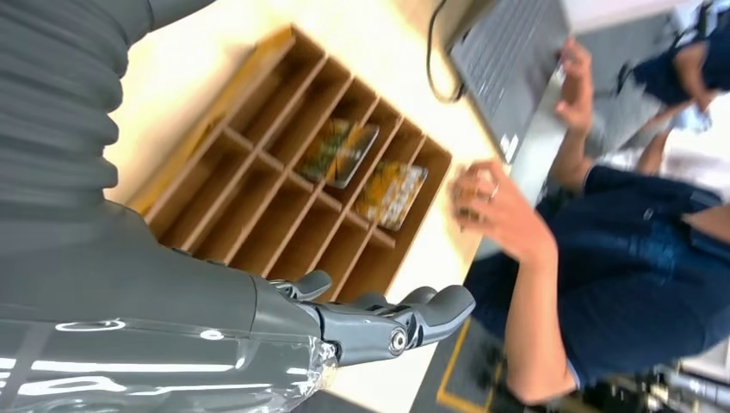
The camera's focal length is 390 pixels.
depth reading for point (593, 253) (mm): 659
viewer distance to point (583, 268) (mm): 667
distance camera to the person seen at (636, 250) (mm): 617
